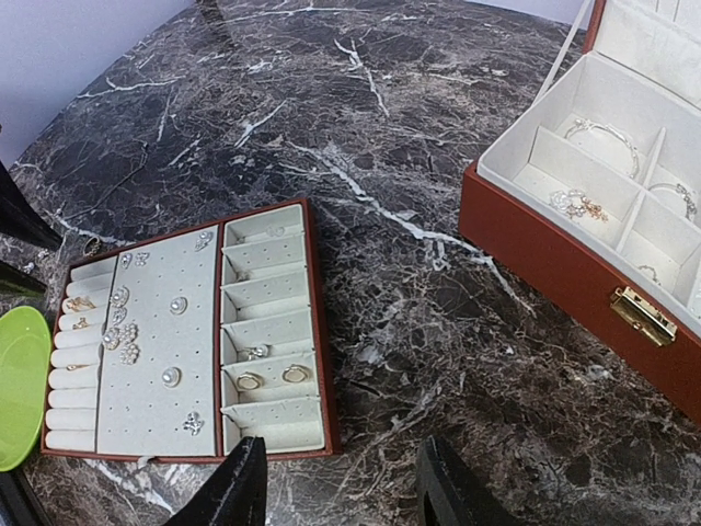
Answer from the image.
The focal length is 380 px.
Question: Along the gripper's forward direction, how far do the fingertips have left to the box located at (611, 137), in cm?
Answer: About 19.6 cm along the axis.

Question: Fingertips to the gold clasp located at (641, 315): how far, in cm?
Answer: Estimated at 14.2 cm.

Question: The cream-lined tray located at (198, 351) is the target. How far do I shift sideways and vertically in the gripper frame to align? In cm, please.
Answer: The gripper should go 8.1 cm left and 4.3 cm down.

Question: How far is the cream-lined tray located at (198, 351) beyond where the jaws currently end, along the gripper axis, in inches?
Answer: Around 3.8 in to go.

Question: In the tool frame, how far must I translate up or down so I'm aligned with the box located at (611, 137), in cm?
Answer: In the end effector's frame, the vertical correction needed to align with the box located at (611, 137) is 7.7 cm up.

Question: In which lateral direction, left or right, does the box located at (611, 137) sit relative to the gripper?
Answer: Looks like right.

